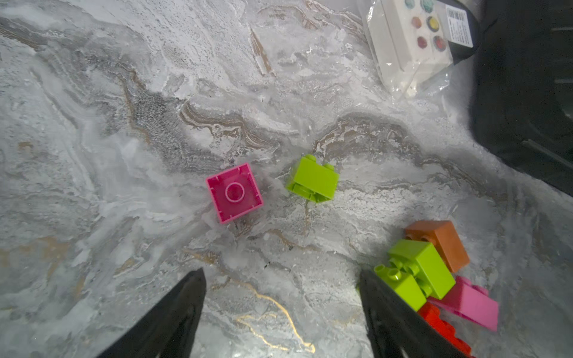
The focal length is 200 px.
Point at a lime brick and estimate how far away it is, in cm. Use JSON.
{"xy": [312, 180], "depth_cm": 14.5}
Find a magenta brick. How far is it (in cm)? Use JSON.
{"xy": [235, 192], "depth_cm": 14.6}
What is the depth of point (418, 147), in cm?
21.1
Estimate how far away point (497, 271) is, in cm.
19.4
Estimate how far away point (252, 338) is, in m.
0.141
